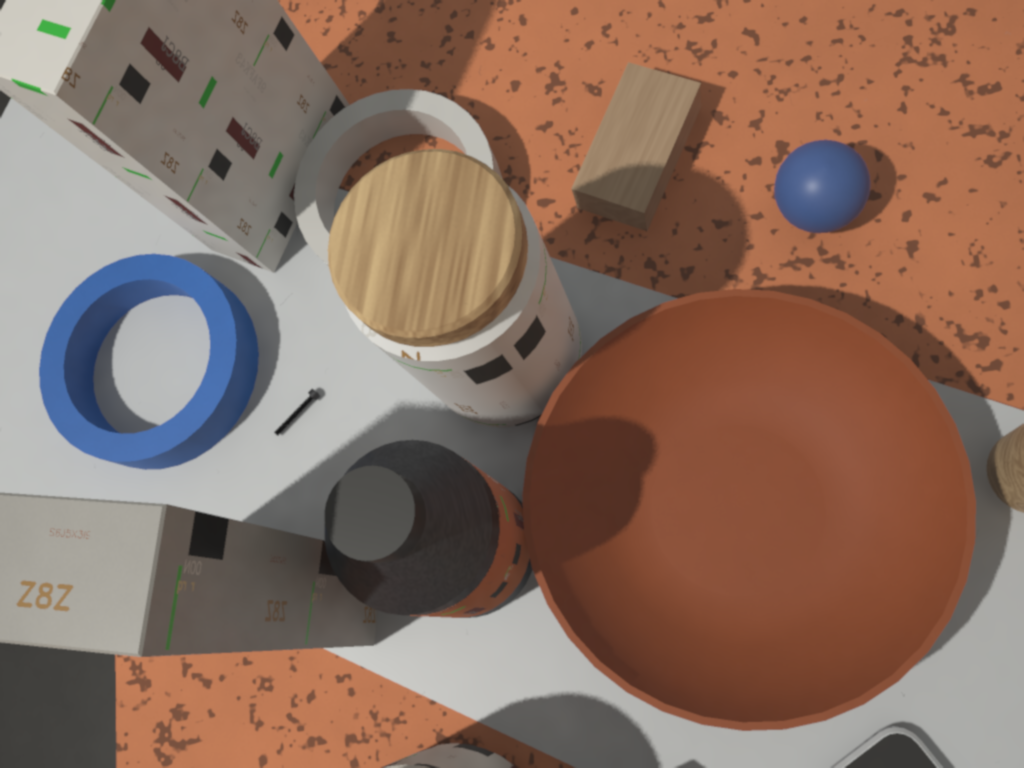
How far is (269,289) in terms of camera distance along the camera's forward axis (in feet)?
1.596

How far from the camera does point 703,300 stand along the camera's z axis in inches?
15.83

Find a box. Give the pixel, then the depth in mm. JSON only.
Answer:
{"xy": [165, 582], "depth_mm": 266}

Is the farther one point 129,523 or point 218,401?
point 218,401

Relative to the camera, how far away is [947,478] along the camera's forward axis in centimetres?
37.4

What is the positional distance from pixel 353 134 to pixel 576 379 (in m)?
0.174

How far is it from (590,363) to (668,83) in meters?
0.142

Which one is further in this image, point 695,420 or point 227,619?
point 695,420

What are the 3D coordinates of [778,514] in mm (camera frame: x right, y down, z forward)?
(111, 55, 410)

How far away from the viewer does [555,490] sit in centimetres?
40.8

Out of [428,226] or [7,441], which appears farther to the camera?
[7,441]

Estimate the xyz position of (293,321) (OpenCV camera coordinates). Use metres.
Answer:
(-0.107, -0.031, 0.480)

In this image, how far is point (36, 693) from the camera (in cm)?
123.1

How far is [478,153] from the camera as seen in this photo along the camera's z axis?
45.5 cm

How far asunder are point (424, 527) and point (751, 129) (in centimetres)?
25.9

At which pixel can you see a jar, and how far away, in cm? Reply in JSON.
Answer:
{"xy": [455, 285], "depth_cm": 31.4}

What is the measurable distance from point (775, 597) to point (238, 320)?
27.3cm

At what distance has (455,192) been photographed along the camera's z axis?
32.2 cm

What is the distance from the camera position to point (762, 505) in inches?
16.23
